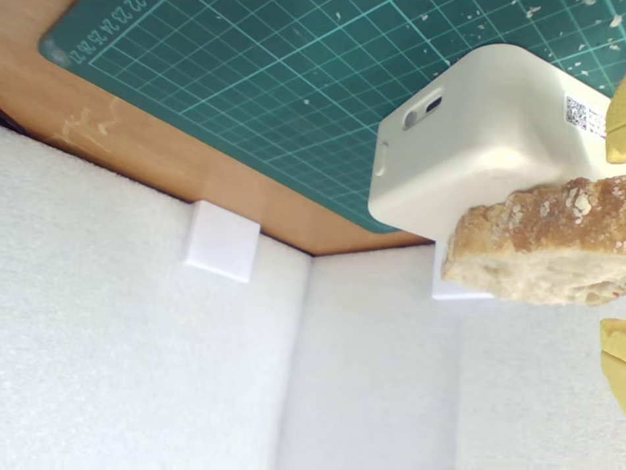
In the real world, how wide is the white block at (222, 240)?
It measures about 0.075 metres.
Say the depth of the white block at (222, 240).
0.507 metres or so.
